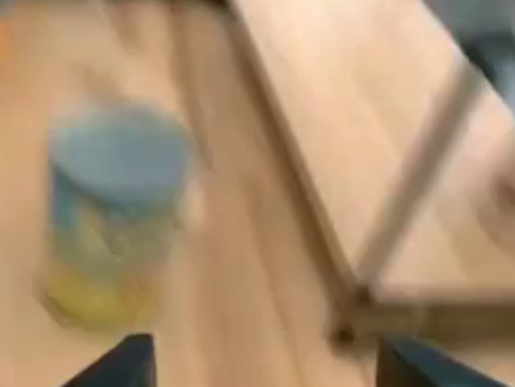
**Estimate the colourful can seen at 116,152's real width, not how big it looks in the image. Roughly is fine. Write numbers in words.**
five centimetres

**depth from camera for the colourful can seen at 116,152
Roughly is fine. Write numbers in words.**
thirty-one centimetres

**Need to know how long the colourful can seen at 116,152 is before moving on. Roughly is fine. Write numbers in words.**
eleven centimetres

